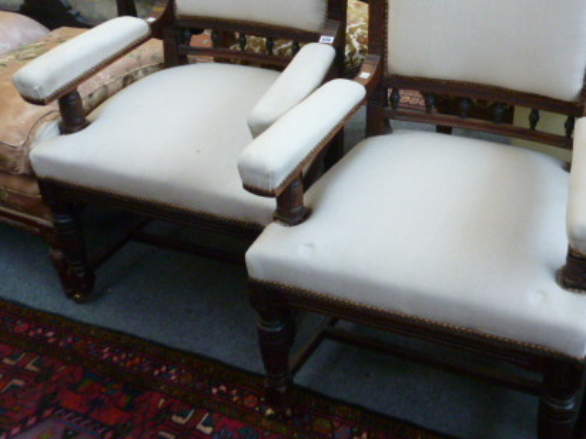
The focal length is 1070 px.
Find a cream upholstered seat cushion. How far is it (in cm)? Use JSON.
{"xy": [438, 240], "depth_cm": 185.0}
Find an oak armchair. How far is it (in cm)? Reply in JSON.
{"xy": [444, 187], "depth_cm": 197.2}
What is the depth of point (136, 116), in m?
2.242
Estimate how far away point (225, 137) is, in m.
2.160
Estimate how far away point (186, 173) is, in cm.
208.3
